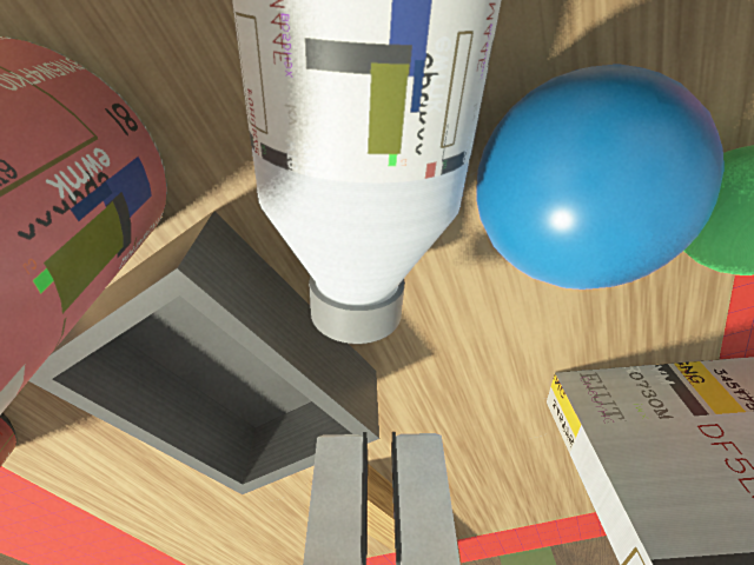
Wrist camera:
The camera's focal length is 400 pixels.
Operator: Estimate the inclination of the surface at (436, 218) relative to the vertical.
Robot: 50 degrees.
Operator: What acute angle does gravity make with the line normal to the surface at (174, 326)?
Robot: 0 degrees.
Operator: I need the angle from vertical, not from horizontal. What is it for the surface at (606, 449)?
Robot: 0 degrees.
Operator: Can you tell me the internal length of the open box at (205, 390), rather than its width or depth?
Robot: 4 inches.
